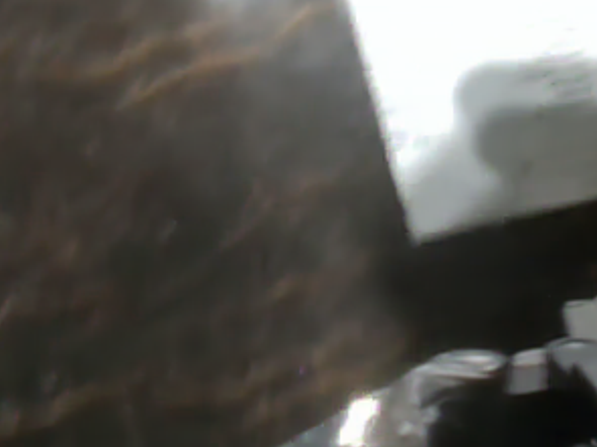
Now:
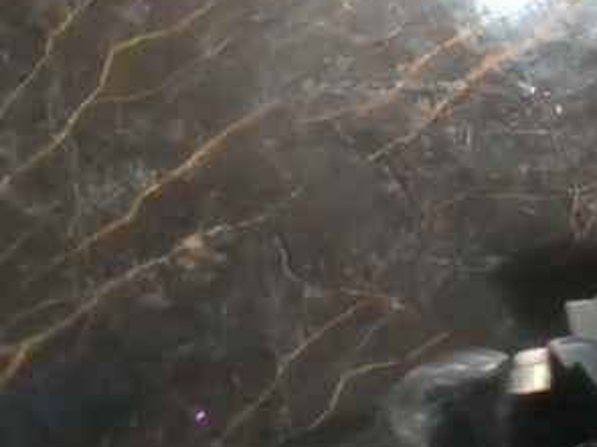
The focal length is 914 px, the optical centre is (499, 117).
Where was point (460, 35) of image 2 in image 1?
[184, 34]
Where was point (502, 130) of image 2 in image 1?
[203, 121]
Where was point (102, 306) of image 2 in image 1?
out of view
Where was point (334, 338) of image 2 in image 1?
[9, 265]
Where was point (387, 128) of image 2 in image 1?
[101, 96]
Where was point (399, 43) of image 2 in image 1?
[128, 27]
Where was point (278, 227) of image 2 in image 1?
out of view
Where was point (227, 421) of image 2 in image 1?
out of view
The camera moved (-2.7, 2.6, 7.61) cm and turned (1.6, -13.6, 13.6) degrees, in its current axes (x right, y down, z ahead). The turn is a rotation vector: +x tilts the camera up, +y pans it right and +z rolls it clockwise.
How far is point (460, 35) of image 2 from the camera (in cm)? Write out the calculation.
In image 1: (184, 34)
Lens distortion: small
Without the rotation = (184, 34) rotated by (-1.6, 13.6, -13.6) degrees = (404, 111)
Shift in y = 111 - 35 = 76 px
Pixels from centre = 111 - 117 = -6 px
Depth = (focal length · move down - pixels from centre · move ahead) / shift = (914 · 2.6 - (-6) · 7.61) / 76 = (2376.4 - (-45.66)) / 76 = 2422.06 / 76 = 31.9 cm
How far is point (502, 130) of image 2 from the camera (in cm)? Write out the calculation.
In image 1: (203, 121)
Lens distortion: small
Without the rotation = (203, 121) rotated by (-1.6, 13.6, -13.6) degrees = (439, 187)
Shift in x = 439 - 502 = -63 px
Pixels from centre = 439 - 499 = -60 px
Depth = (focal length · move right - pixels from centre · move ahead) / shift = (914 · (-2.7) - (-60) · 7.61) / (-63) = (-2467.8 - (-456.6)) / (-63) = -2011.2 / (-63) = 31.9 cm
